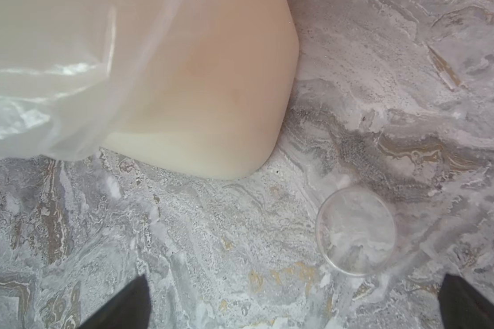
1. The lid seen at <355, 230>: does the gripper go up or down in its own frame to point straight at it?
Down
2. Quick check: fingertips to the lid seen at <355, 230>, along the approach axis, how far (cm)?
Approx. 12.6 centimetres
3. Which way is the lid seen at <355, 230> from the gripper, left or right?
Right
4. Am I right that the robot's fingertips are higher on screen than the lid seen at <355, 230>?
No
